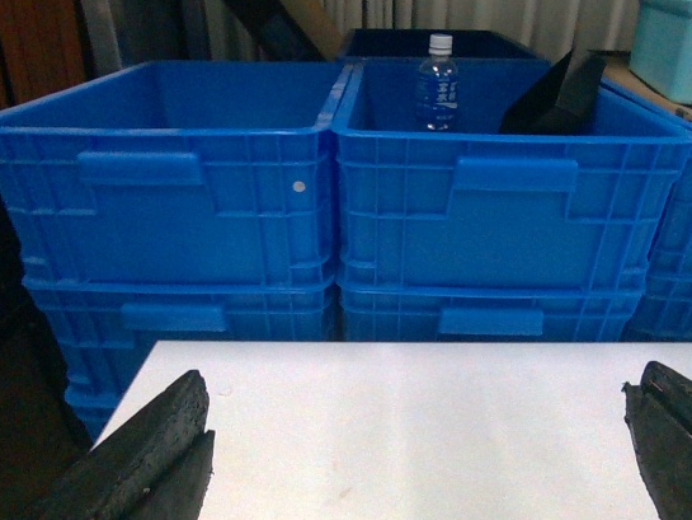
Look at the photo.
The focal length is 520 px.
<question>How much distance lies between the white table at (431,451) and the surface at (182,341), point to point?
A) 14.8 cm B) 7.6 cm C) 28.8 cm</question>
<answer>C</answer>
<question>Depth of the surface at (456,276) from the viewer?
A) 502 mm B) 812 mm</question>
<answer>A</answer>
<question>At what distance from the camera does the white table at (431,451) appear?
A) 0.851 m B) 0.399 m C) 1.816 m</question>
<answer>B</answer>
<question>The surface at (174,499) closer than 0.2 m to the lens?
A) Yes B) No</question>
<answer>A</answer>
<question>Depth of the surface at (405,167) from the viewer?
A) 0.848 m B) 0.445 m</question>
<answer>B</answer>
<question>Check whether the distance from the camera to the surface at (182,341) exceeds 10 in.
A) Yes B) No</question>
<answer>A</answer>
